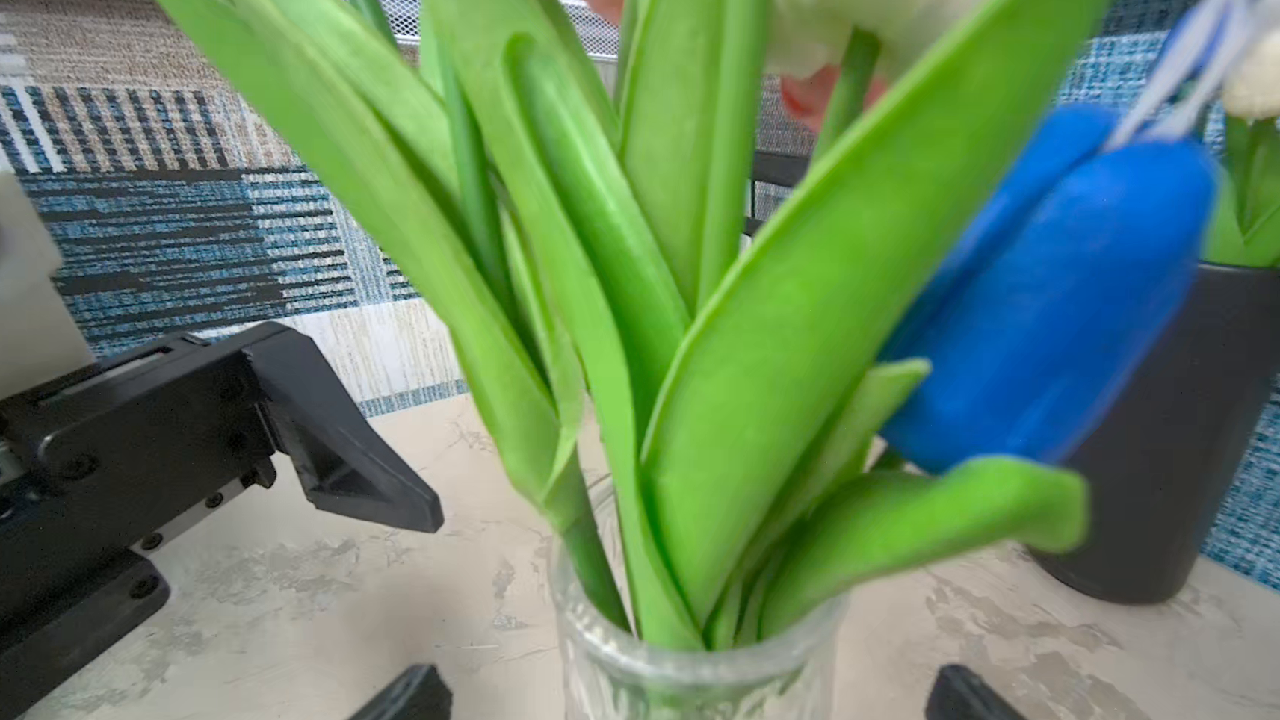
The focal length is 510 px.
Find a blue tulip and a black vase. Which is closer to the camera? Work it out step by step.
Blue tulip: at (1051, 299), depth ~ 5.2 cm
Black vase: at (1161, 454), depth ~ 30.2 cm
Compare the depths: 5.2 < 30.2
Answer: blue tulip
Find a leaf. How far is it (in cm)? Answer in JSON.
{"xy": [897, 520], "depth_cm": 6.3}
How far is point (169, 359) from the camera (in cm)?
15.7
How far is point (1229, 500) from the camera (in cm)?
39.8
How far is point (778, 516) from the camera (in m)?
0.078
